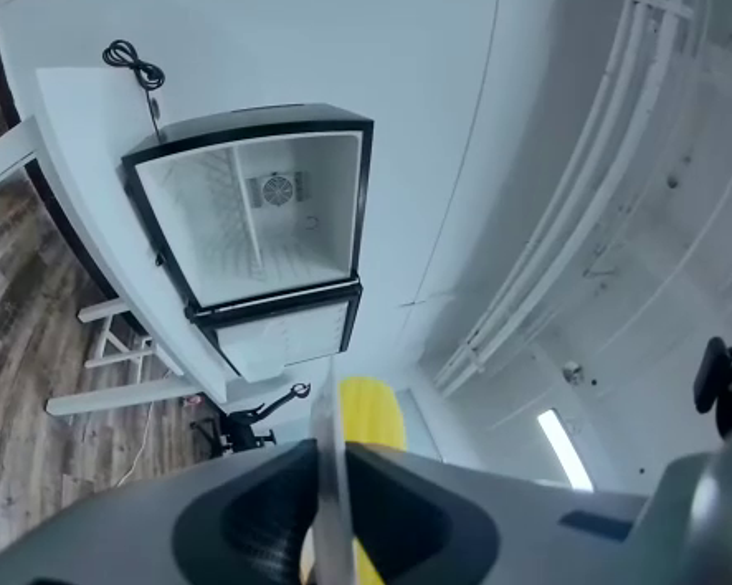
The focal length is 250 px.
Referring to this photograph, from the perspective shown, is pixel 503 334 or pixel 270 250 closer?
pixel 270 250

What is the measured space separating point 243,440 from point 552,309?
9.733 ft

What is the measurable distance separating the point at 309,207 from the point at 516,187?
166.9cm

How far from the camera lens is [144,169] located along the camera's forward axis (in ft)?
1.042

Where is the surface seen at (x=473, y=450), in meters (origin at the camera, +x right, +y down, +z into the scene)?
(1.267, 1.750, 2.422)

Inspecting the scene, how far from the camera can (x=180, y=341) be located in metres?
0.480

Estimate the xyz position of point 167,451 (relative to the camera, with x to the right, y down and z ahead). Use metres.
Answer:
(-1.270, 1.018, 1.114)

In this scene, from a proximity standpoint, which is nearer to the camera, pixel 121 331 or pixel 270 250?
pixel 270 250

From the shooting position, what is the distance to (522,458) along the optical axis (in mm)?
2182

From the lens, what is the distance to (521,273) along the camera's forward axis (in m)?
1.759

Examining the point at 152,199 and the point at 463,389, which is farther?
the point at 463,389

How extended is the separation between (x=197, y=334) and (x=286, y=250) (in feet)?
1.198

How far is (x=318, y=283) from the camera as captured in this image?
26.65 inches

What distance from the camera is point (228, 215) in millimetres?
642

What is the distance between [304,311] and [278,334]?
0.482ft

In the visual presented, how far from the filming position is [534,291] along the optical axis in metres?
1.659

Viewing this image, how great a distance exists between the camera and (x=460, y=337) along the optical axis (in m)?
3.149
